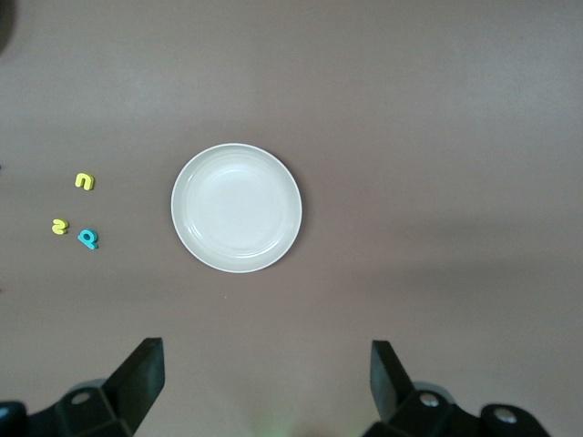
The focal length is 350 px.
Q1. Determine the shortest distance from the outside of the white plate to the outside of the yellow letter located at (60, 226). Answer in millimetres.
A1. 183 mm.

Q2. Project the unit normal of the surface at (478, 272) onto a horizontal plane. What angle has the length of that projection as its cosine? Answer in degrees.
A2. 90°.

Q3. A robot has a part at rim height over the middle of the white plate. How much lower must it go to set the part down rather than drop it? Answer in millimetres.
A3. 16 mm.

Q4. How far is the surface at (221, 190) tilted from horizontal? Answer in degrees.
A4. 1°.

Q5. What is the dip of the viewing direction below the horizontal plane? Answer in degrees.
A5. 78°.

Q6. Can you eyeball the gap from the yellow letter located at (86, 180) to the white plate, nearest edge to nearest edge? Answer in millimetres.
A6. 134 mm.

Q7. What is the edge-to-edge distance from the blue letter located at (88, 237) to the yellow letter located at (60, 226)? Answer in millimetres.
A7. 22 mm.

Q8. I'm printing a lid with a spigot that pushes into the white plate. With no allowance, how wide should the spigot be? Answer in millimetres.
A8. 187 mm.

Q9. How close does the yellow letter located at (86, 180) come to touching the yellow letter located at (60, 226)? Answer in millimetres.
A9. 62 mm.

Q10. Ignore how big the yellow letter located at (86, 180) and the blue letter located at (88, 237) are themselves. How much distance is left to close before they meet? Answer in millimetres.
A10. 63 mm.

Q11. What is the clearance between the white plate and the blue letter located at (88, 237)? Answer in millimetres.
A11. 140 mm.

